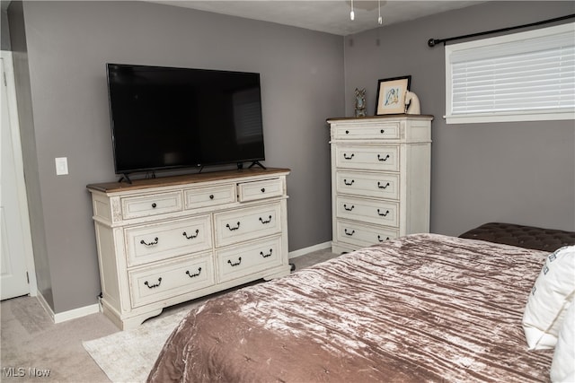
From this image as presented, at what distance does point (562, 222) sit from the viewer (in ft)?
11.3

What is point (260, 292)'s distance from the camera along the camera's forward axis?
182cm

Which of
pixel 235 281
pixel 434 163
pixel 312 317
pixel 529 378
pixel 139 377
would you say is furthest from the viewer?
pixel 434 163

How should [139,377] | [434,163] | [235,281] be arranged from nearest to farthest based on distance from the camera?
[139,377] → [235,281] → [434,163]

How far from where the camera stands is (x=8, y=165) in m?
3.47

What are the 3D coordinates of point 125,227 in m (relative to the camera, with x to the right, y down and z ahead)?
(-1.12, 0.25, 2.94)

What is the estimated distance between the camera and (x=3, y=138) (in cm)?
338

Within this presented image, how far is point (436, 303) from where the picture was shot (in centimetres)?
164

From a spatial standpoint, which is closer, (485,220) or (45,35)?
(45,35)

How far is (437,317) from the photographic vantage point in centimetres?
153

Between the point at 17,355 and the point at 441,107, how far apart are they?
3.94 meters

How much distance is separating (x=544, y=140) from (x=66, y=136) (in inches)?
147

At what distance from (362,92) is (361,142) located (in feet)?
2.25

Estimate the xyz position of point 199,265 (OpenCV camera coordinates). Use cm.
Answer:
(-68, 58, 334)

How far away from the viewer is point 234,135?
3768 mm

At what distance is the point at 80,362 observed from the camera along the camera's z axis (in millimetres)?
2582

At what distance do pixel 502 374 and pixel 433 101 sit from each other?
3.40m

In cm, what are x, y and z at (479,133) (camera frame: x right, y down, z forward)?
(174, -53, 387)

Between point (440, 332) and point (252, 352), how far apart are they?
0.62 meters

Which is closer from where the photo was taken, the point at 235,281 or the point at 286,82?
the point at 235,281

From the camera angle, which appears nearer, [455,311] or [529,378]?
[529,378]

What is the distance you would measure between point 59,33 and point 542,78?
146 inches

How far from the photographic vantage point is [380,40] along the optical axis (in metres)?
4.54
